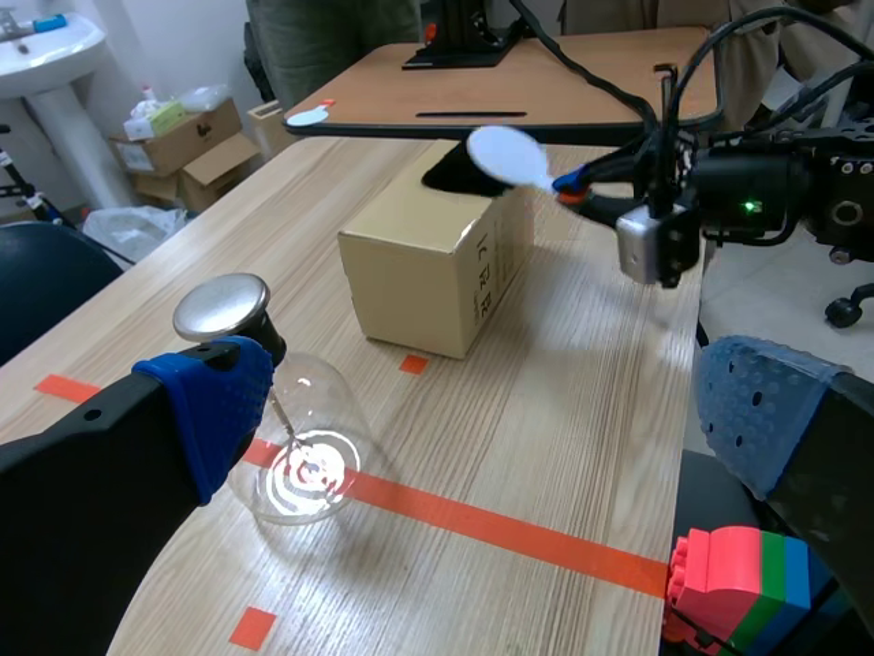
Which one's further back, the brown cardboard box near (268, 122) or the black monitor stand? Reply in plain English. The brown cardboard box is farther.
